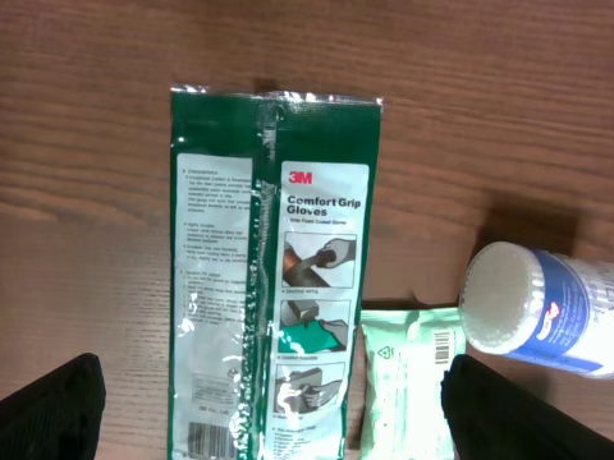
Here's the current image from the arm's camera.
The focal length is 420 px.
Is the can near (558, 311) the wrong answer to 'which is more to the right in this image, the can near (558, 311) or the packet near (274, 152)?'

No

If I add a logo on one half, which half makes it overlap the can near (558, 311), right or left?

Right

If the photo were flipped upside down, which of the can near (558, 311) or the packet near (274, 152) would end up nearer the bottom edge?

The packet

